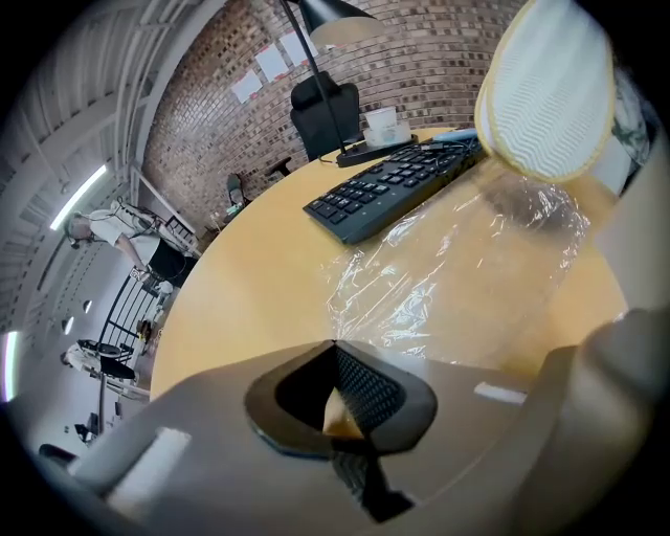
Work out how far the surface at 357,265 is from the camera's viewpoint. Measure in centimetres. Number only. 14.1
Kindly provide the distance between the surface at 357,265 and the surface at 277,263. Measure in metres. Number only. 0.114
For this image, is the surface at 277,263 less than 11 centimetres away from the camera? no
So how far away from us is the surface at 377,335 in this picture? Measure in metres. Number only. 0.111
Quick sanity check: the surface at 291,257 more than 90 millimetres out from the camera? yes
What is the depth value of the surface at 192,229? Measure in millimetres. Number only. 3134
